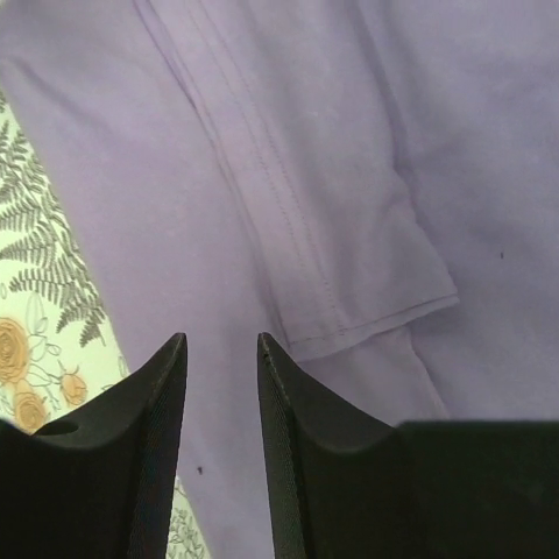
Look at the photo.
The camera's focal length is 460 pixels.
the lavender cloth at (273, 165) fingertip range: 3.3 in
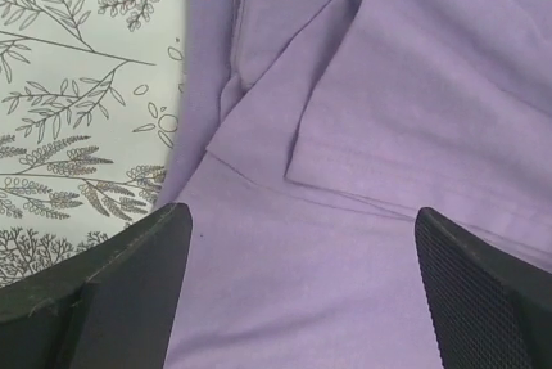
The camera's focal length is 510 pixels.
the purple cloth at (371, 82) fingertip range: 3.5 in
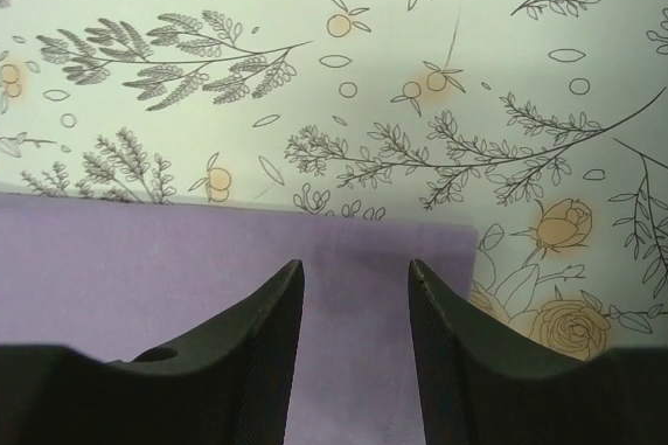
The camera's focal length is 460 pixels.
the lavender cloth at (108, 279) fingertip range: 4.5 in
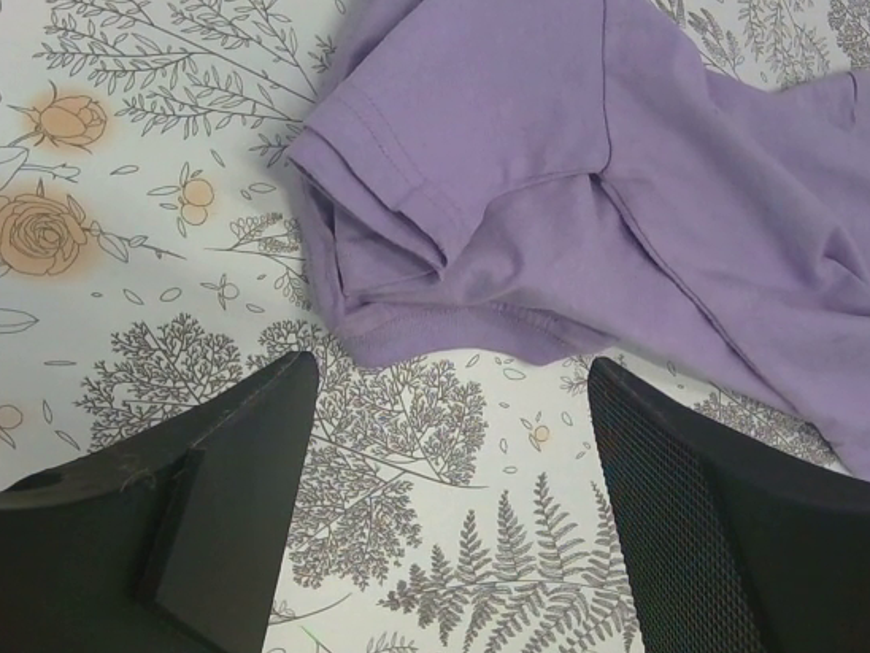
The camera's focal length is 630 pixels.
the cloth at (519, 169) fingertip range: 4.6 in
